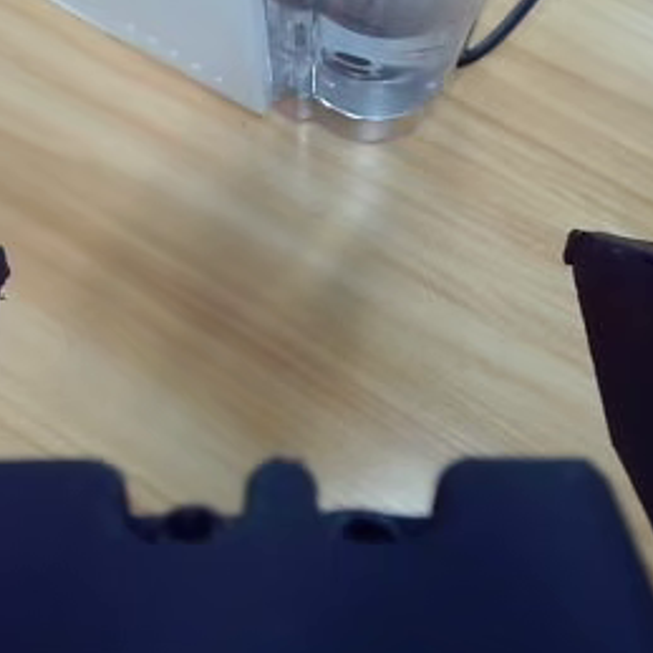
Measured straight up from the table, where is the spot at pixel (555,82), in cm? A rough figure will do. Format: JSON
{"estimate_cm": 0}
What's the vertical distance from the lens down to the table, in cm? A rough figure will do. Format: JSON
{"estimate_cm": 33}
